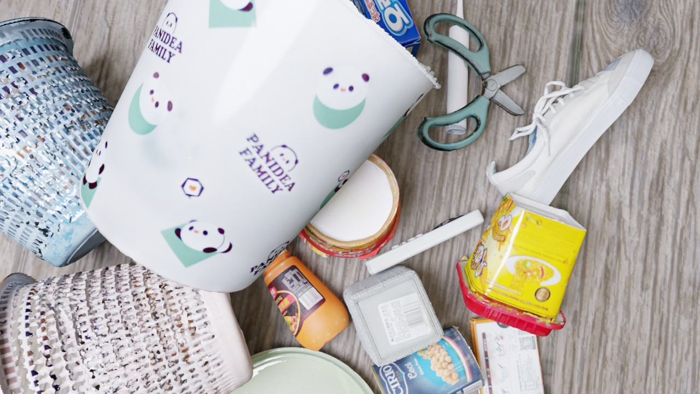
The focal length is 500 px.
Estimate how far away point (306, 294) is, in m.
0.562
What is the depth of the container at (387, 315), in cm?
56.4
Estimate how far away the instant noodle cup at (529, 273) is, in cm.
56.1
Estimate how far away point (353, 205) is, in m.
0.529
